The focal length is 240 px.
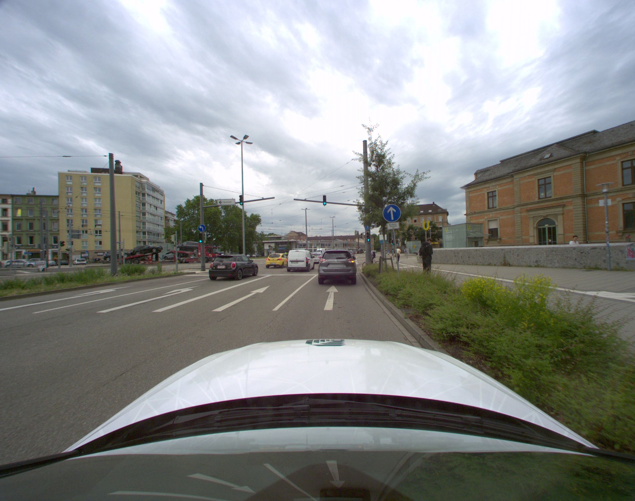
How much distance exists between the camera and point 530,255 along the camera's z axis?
14.9 meters

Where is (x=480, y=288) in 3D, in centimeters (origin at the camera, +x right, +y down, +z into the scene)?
(239, 59, 359)

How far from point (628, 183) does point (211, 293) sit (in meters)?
37.3

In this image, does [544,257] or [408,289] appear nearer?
[408,289]

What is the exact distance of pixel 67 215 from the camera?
5966cm

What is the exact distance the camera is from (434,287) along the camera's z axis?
6.03 m

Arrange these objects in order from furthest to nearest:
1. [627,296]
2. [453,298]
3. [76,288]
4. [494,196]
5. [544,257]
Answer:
[494,196] → [544,257] → [76,288] → [627,296] → [453,298]

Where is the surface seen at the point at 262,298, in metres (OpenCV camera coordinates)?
(-1.97, 1.62, 7.81)

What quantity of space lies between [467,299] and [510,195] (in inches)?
1461

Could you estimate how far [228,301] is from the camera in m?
7.36

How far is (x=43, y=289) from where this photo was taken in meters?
9.54

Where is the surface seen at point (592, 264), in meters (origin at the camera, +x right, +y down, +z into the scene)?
(13.93, 0.80, 12.22)

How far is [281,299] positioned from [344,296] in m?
2.10

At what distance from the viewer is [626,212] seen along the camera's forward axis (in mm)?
26214

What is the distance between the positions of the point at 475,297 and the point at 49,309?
33.2 feet

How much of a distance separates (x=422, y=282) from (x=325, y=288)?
14.2ft

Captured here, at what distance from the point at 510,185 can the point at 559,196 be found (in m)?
5.92

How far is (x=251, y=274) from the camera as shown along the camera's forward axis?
14982mm

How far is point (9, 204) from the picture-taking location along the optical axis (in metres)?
56.9

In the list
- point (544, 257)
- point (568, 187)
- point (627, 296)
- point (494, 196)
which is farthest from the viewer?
point (494, 196)

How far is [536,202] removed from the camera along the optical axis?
28580 millimetres

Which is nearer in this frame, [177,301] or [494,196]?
[177,301]

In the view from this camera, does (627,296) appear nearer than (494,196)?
Yes
